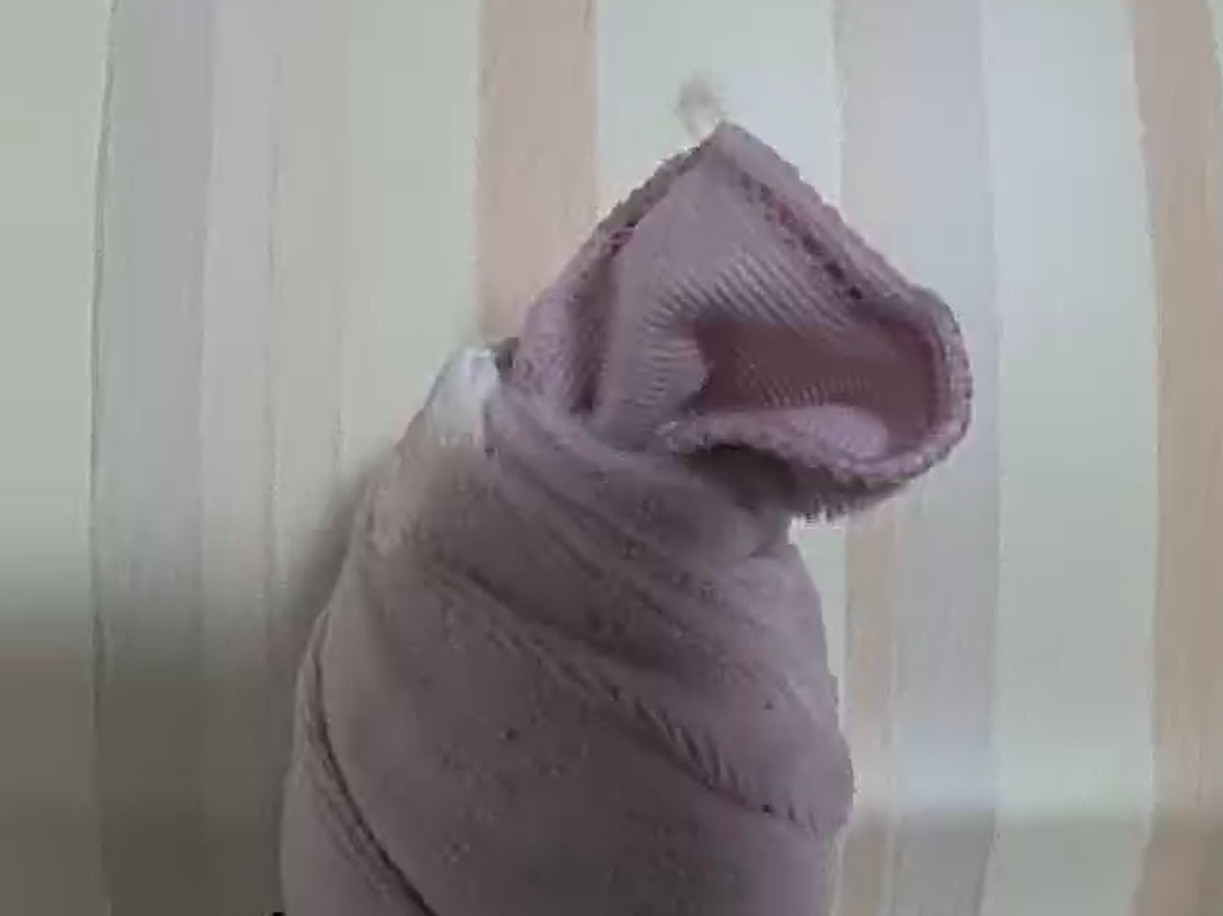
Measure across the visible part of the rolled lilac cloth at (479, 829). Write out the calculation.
Real span ≈ 4.3 cm
Edges: (285, 793), (831, 896)
Apparent span = √((831 - 285)² + (896 - 793)²) = 556 px
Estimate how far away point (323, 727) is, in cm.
9.2
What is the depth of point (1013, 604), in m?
0.11
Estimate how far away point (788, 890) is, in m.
0.08
